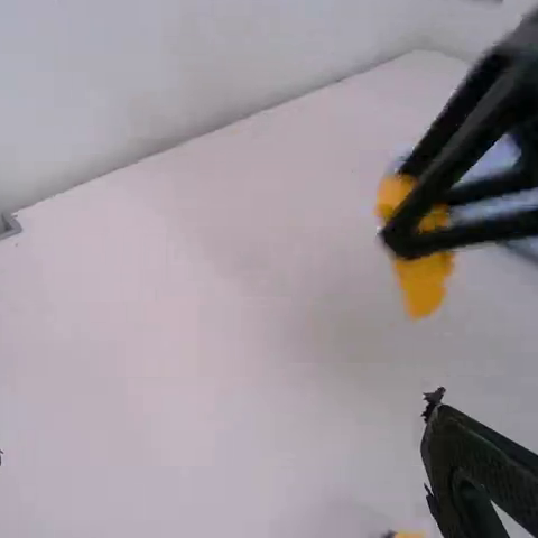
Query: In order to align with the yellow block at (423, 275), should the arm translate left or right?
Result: right
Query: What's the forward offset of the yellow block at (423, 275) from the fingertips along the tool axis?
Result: approx. 108mm
